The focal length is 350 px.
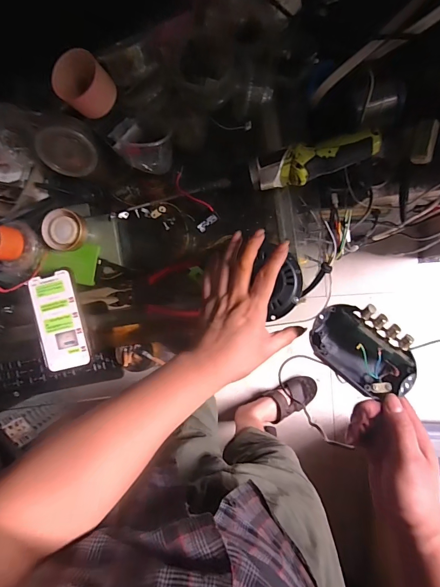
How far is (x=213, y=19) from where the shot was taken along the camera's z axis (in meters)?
0.506

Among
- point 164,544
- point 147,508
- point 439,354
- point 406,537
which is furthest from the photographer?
point 439,354

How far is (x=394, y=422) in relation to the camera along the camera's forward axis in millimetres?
373

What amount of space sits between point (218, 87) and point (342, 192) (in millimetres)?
272

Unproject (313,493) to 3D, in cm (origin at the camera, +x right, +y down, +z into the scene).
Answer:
(19.1, 40.8, 70.4)

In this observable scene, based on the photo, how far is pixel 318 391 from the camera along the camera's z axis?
134.2 centimetres

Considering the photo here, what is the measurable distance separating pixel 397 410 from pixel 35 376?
25.44 inches

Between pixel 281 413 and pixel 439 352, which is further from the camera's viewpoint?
pixel 439 352

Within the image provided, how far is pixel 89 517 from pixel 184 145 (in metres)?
0.473

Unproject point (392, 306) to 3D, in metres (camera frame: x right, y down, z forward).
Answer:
(0.674, 0.050, 1.354)

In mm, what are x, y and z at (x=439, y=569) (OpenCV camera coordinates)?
(210, 263, 330)

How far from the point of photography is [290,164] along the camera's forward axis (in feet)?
1.559

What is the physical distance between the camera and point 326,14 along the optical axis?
500mm

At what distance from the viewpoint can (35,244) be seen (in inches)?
21.64

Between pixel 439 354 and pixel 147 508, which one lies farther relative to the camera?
pixel 439 354

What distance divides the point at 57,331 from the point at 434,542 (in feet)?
1.810

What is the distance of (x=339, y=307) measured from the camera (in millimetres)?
423

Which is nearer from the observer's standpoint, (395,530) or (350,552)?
(395,530)

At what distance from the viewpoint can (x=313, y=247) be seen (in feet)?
2.220

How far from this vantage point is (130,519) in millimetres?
417

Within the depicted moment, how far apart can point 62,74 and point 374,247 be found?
3.924 feet

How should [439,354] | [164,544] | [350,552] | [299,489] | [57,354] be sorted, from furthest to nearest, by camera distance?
[439,354]
[350,552]
[299,489]
[57,354]
[164,544]

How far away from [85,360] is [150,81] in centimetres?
42.1
